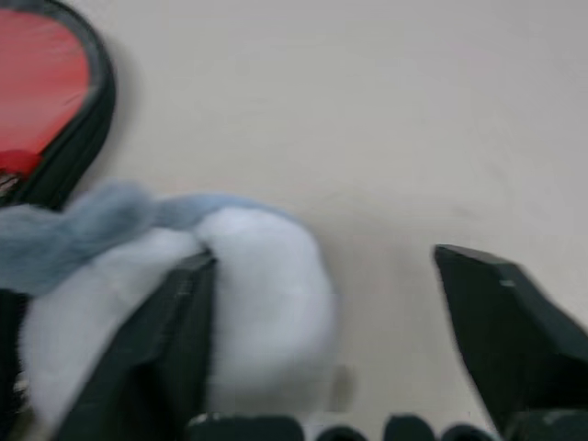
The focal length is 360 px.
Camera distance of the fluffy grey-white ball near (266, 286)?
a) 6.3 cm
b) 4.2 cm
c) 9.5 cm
c
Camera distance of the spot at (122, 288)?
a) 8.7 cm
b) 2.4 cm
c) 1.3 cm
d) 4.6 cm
a
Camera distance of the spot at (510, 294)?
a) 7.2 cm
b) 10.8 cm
a
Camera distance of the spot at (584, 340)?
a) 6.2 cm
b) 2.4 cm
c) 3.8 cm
a
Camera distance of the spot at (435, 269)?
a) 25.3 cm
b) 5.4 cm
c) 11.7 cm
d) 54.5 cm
c
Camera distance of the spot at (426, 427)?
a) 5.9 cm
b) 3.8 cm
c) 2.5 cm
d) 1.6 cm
a
